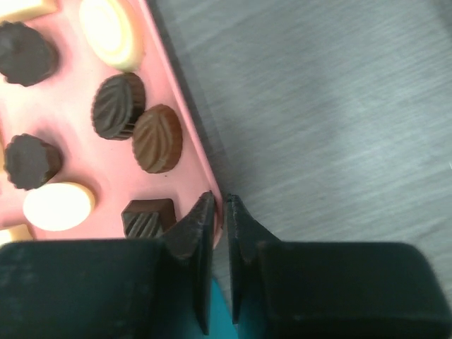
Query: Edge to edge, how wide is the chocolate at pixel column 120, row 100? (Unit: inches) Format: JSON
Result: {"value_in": 1.0}
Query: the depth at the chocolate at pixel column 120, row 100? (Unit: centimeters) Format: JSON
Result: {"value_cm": 13.5}
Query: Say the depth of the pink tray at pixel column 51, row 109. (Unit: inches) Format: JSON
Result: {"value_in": 6.0}
